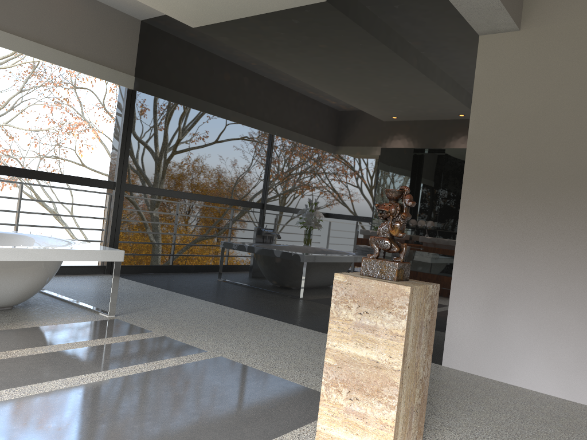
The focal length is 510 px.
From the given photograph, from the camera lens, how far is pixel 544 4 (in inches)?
130

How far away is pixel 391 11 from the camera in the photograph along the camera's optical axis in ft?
13.1

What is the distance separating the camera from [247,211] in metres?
4.72

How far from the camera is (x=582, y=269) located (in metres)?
3.06

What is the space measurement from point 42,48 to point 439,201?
4.14 metres

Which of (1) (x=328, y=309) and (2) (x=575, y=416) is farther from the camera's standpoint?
(1) (x=328, y=309)

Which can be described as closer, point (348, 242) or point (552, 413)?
point (552, 413)

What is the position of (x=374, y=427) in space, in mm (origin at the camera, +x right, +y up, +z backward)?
(297, -784, -1872)

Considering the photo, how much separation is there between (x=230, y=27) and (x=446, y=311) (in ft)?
11.1

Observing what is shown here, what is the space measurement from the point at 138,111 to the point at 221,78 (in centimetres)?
134

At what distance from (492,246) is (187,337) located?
2146 millimetres

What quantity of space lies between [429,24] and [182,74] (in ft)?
9.01

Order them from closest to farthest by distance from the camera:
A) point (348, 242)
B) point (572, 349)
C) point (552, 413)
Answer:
point (552, 413) < point (572, 349) < point (348, 242)

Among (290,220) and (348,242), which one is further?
(290,220)

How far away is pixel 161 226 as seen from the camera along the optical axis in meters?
5.45

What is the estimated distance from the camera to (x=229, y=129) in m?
4.94

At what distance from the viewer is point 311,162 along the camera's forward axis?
14.2 feet

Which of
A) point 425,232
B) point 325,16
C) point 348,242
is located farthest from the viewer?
point 325,16

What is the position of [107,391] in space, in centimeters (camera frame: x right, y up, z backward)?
(-86, -82, -235)

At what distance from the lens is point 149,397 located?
2336 millimetres

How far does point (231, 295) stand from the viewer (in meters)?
4.76

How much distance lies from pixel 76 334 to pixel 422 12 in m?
3.33

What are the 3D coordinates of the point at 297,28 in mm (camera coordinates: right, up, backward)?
(38, 1658, -4530)
